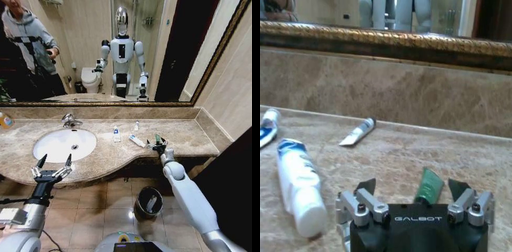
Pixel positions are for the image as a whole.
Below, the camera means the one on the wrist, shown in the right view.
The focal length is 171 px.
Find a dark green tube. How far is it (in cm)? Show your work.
Location: (429, 184)
Edge pixels: (419, 184), (441, 191)
Size in the image = √((441 − 419)² + (191 − 184)²) = 23 px
Physical size ≈ 3.3 cm
Depth = focal length × physical size / size in the image = 171 × 3.3 / 23 = 24.5 cm
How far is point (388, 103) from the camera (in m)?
0.466
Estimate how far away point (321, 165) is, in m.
0.285
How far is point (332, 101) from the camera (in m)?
0.481
